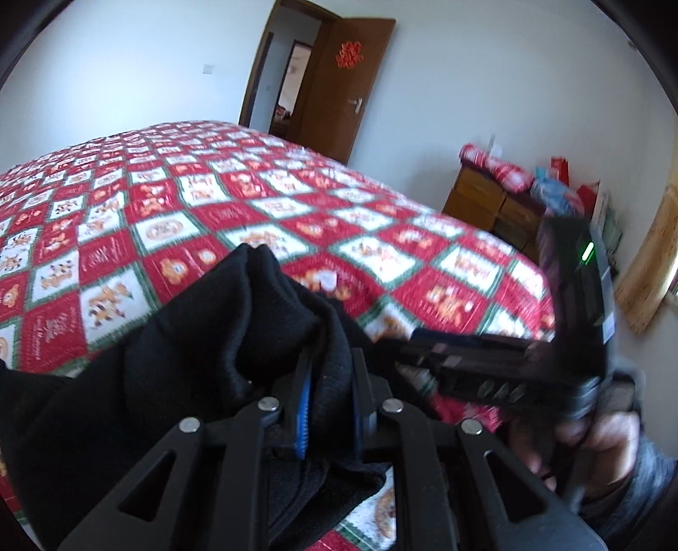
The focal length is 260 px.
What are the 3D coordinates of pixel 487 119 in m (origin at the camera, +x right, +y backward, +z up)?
(1.234, -1.437, 1.340)

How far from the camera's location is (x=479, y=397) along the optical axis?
0.102 metres

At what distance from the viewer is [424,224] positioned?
43.0 centimetres

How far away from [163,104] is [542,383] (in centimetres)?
255.2

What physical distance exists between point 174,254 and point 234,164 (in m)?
0.400

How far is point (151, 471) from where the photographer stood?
41mm

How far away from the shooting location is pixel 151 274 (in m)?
0.223

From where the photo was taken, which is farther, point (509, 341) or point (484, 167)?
point (484, 167)

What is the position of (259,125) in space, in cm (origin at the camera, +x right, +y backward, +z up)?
(-120.5, -361.6, 274.9)

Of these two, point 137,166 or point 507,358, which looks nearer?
point 507,358

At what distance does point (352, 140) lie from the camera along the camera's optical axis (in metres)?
2.268

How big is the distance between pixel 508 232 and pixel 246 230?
1560mm

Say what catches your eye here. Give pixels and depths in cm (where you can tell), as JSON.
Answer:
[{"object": "wooden dresser", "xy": [487, 199], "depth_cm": 126.8}, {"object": "black pants", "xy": [178, 348]}, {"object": "open brown door", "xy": [343, 85], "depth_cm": 204.1}]

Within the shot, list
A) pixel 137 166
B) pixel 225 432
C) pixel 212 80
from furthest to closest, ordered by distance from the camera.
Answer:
pixel 212 80, pixel 137 166, pixel 225 432

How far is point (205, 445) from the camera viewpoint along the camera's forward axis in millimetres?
58

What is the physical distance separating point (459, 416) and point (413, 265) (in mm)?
196

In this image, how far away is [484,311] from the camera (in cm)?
26.1

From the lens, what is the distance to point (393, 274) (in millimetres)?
297
